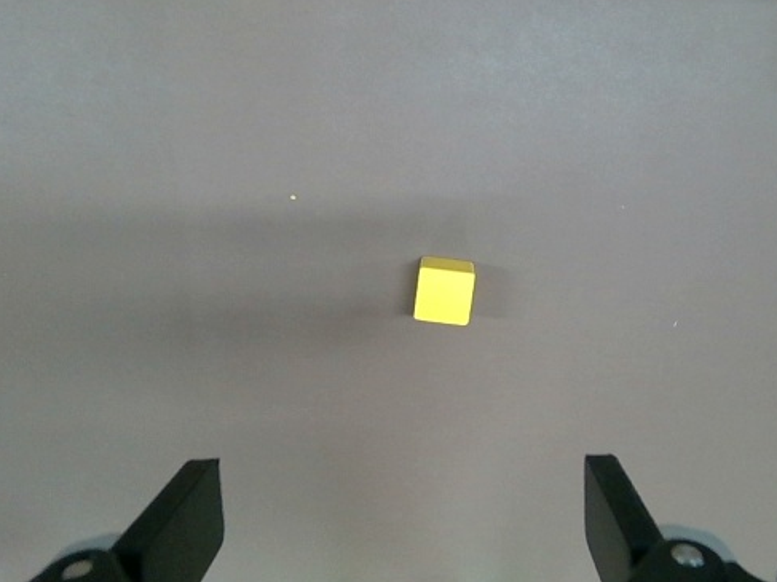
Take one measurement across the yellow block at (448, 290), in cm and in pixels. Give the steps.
Physical size: about 4.9 cm
Opposite edges: (417, 287), (472, 294)
Apparent size = sqrt((472 - 417)^2 + (294 - 287)^2) = 55 px
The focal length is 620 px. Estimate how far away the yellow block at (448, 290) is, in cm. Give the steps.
Depth = focal length * physical size / apparent size = 620 * 4.9 / 55 = 55.2 cm
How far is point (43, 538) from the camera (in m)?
0.654
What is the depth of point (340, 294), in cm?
60.2
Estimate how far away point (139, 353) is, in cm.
61.4
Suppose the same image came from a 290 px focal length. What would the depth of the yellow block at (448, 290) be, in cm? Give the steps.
Depth = focal length * physical size / apparent size = 290 * 4.9 / 55 = 25.8 cm
